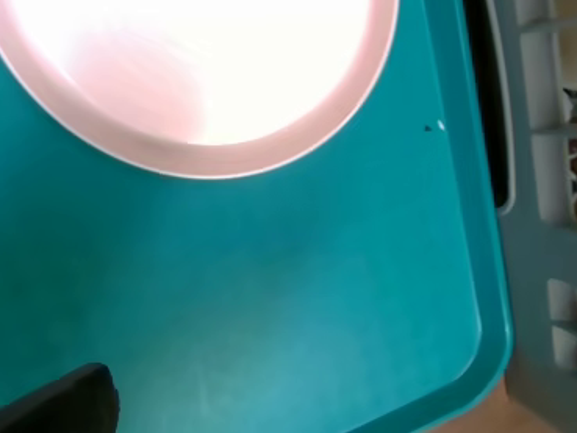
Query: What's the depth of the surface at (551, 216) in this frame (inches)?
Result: 10.3 inches
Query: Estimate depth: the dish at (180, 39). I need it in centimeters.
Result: 25.4 centimeters
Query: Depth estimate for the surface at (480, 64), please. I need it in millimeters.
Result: 281 millimeters
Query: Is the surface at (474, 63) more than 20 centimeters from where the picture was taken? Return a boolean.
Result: True
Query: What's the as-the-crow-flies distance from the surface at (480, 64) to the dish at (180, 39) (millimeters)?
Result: 165 millimeters
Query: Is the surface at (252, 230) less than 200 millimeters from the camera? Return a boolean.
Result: False
